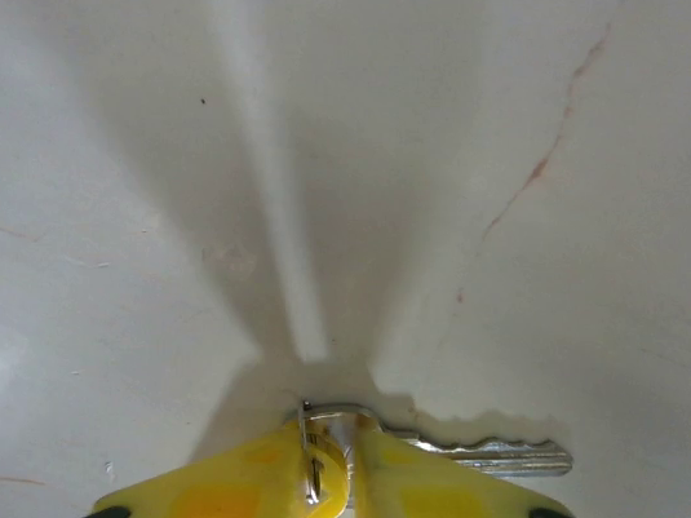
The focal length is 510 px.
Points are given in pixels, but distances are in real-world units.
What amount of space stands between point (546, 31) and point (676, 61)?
0.057ft

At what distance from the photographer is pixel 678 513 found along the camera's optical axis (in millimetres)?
96

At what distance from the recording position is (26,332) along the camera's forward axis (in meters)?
0.10

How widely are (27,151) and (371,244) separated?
6.0cm

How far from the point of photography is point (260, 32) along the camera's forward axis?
0.241ft

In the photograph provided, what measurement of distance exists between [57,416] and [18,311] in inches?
0.97

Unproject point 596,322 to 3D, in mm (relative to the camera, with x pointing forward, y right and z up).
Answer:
(84, 41, -10)

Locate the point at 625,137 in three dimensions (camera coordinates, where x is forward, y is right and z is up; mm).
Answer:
(74, 40, 17)

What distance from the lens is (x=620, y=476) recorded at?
0.309 ft

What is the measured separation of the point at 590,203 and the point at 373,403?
5.0 cm

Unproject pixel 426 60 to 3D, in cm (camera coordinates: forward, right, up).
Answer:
(7.3, 1.1, 2.8)

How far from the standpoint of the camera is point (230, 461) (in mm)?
76

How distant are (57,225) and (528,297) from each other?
82 mm

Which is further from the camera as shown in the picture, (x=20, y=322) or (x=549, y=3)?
(x=20, y=322)

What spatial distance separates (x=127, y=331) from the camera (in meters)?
0.09

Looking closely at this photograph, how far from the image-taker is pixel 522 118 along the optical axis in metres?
0.07

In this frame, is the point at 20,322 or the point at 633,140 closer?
the point at 633,140

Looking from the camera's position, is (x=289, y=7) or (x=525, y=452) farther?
(x=525, y=452)

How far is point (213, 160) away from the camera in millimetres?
81

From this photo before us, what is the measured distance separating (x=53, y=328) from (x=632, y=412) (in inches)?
4.25

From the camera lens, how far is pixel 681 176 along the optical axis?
75mm
